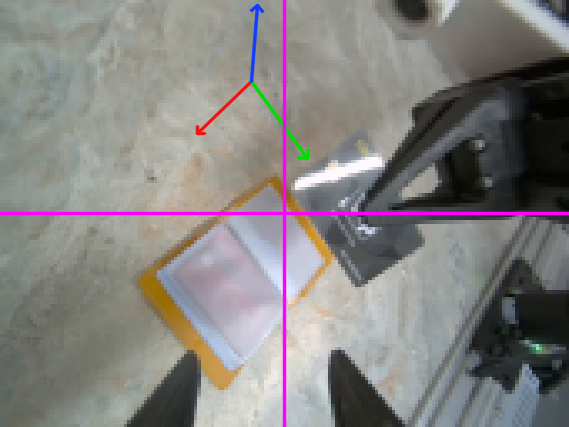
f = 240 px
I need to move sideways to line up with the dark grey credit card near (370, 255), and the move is 7.5 cm right.
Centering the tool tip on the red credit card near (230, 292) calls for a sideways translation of 2.5 cm left.
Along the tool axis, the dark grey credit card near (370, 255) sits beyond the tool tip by 7.4 cm.
